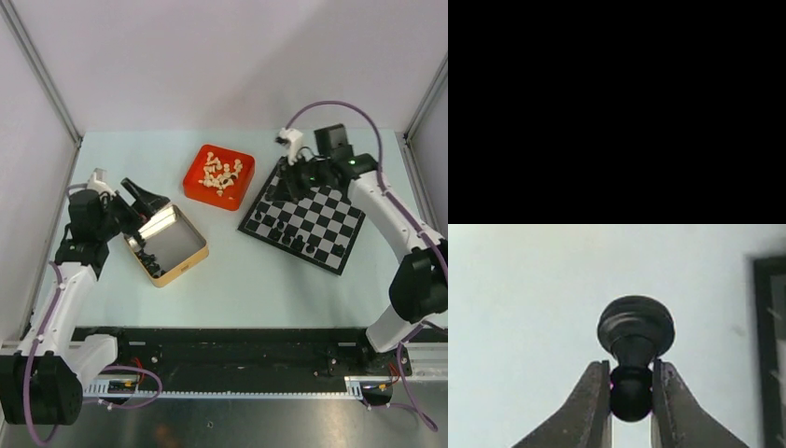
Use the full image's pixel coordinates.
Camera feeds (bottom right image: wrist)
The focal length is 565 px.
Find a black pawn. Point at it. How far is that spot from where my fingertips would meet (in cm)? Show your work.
Where the fingertips would meet: at (632, 373), depth ≈ 14.9 cm
Black pawn: at (634, 338), depth ≈ 15.3 cm
Ahead = object depth - fingertip depth = 15.3 - 14.9 = 0.4 cm
Right of the fingertips ≈ 0.0 cm
Down from the fingertips ≈ -0.9 cm
Distance = √(ahead² + right² + down²) = √(0.4² + 0.0² + (-0.9)²) = 1.0 cm
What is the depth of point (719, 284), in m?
0.345
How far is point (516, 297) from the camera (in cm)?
39.8
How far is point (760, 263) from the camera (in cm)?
31.5
